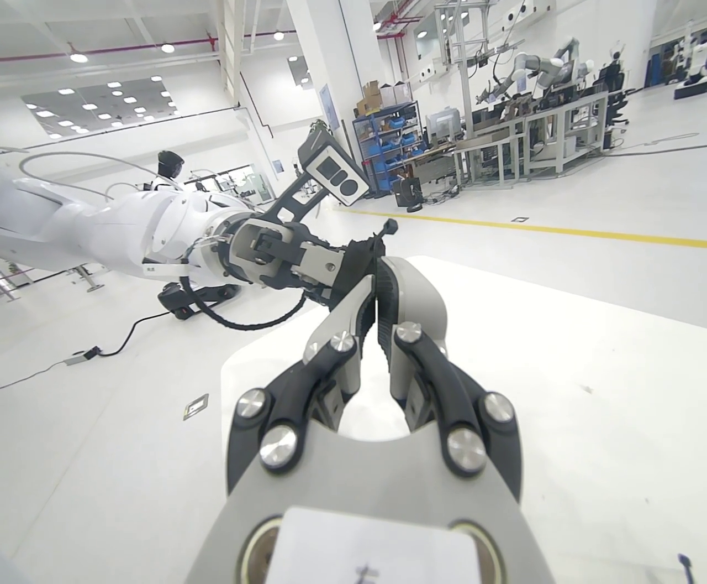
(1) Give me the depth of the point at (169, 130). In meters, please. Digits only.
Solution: 5.62
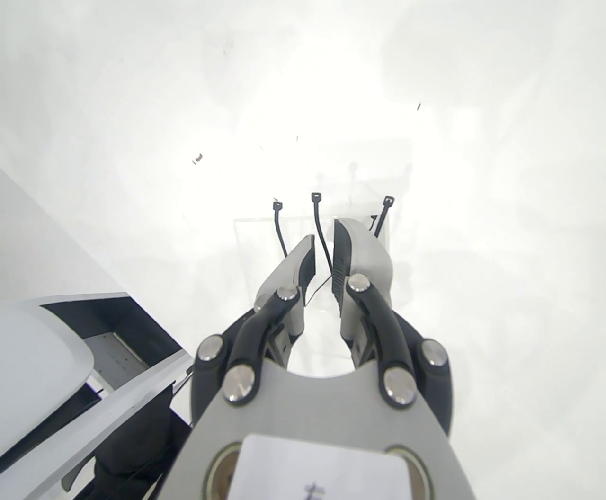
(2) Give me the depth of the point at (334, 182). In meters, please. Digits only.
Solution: 0.15
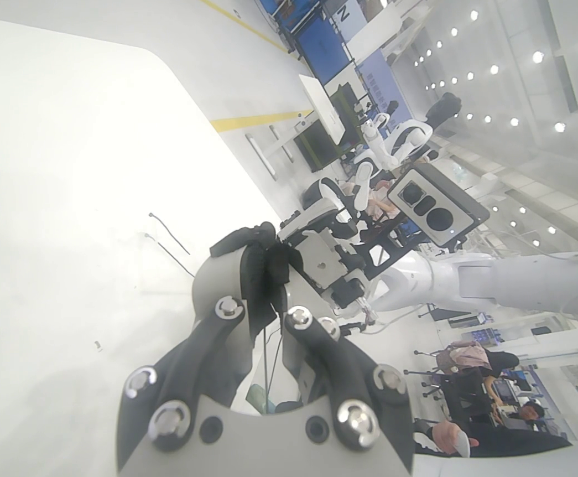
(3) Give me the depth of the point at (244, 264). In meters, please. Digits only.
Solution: 0.11
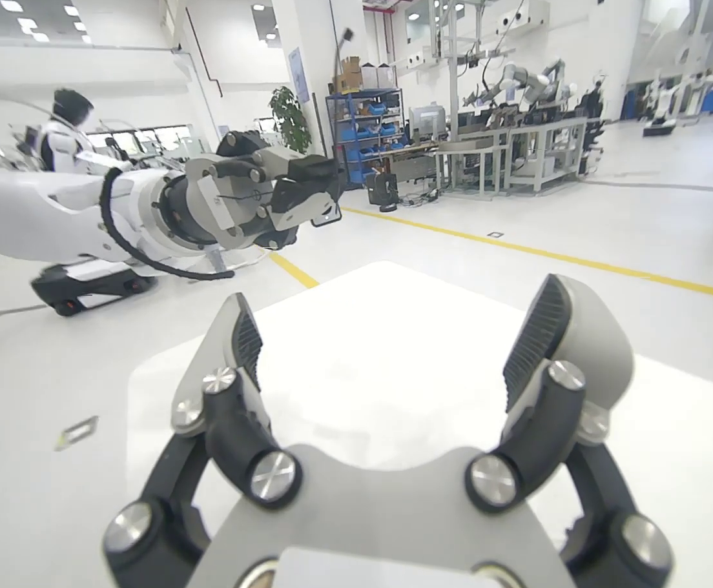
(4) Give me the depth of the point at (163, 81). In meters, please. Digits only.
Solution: 5.81
